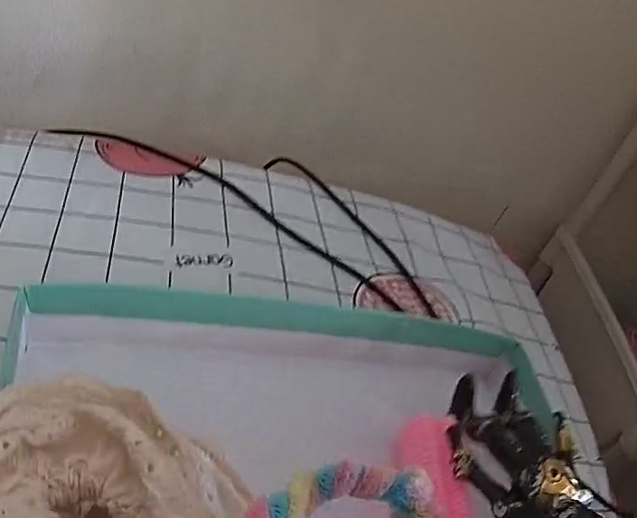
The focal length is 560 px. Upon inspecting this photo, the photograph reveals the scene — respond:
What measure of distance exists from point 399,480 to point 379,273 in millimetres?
192

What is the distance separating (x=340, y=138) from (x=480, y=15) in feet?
0.486

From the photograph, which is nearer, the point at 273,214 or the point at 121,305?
the point at 121,305

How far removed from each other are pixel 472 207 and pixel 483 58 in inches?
5.44

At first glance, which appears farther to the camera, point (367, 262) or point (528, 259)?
point (528, 259)

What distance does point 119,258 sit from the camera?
25.4cm

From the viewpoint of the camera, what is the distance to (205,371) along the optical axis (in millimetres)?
215

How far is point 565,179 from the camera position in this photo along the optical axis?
46.6 cm

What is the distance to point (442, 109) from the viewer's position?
0.422 metres

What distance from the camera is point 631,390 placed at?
1.159ft

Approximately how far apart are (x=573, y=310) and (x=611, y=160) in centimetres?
13.8

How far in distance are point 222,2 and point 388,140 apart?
0.539 feet

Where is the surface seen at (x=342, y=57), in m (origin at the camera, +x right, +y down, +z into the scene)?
(0.022, -0.148, 0.388)

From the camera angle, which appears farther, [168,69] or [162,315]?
[168,69]

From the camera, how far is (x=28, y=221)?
252 mm

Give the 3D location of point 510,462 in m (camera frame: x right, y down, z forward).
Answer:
(0.073, 0.070, 0.186)

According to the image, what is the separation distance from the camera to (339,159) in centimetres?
44.0

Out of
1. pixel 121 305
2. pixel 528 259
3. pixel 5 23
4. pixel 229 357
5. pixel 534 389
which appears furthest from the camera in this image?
pixel 528 259

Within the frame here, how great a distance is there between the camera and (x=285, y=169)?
0.424m

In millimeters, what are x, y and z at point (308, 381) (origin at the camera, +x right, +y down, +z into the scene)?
(-4, 51, 231)

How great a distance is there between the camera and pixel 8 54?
0.338m

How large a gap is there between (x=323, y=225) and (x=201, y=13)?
0.171 metres

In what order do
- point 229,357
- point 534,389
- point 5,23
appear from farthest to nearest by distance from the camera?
point 5,23, point 534,389, point 229,357
